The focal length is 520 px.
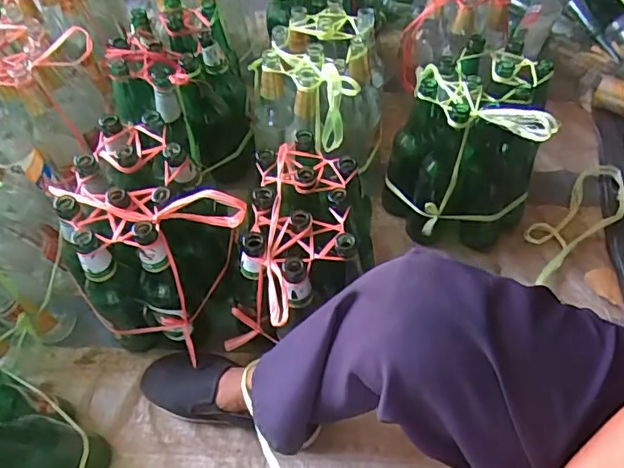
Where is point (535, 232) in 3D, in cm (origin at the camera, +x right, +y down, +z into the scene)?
(40.5, -0.2, 94.8)

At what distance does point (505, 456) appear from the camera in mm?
346

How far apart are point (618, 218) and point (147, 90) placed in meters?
0.864

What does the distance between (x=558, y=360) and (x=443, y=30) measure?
894mm

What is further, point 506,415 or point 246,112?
point 246,112

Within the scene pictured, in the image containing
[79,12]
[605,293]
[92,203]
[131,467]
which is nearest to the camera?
[92,203]

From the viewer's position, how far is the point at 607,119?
1128 mm

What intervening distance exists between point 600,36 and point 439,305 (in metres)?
1.198

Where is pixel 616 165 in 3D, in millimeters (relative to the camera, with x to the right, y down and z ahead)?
(606, -137, 1039)

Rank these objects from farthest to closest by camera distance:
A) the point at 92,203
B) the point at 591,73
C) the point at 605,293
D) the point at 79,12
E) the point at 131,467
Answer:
1. the point at 591,73
2. the point at 79,12
3. the point at 605,293
4. the point at 131,467
5. the point at 92,203

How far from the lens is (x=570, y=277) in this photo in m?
0.903

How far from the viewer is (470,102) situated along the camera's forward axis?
78.4 cm

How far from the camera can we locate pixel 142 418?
741 mm

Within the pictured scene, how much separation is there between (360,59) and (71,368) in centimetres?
65.7

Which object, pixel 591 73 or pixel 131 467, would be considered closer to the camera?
pixel 131 467

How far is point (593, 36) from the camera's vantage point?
1.267m

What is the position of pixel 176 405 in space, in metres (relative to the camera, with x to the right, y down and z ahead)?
(-0.185, 0.235, 0.713)

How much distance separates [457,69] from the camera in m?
0.843

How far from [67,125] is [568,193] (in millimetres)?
927

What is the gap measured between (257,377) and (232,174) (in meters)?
0.497

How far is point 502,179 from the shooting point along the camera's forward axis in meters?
0.860

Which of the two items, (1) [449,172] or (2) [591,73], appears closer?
(1) [449,172]

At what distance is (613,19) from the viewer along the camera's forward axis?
47.31 inches
